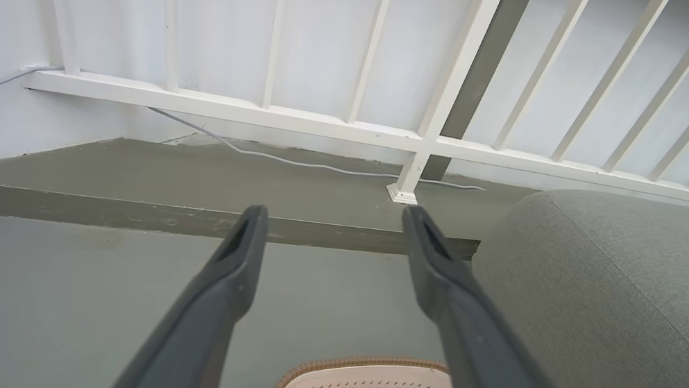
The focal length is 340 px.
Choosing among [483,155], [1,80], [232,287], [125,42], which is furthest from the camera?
[483,155]

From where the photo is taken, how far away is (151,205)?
661 millimetres

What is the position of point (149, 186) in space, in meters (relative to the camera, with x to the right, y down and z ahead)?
(-0.416, -0.017, 0.699)

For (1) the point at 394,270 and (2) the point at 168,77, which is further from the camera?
(1) the point at 394,270

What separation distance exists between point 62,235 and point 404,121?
91.7 centimetres

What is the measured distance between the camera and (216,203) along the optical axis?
71.4 centimetres

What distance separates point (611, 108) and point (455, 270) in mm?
1196

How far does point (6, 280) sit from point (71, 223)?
0.513 ft

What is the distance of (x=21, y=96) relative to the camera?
1.980 feet

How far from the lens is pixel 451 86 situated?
2.506ft

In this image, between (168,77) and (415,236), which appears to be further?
(168,77)

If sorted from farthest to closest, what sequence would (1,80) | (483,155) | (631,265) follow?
(483,155) → (1,80) → (631,265)

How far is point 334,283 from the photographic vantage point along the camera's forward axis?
72.0 cm

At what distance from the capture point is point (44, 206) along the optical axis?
618 millimetres

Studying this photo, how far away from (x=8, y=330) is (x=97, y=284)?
0.447 ft

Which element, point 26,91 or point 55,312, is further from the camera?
point 26,91

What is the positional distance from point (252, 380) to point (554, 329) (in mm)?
462

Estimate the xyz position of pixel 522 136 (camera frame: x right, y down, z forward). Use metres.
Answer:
(0.534, -0.173, 1.049)

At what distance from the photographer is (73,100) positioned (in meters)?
0.688

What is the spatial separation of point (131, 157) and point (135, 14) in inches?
12.33

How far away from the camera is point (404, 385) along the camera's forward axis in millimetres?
480

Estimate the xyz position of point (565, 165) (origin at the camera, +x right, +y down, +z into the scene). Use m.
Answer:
(0.594, -0.077, 0.943)

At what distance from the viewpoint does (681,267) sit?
1.501 ft
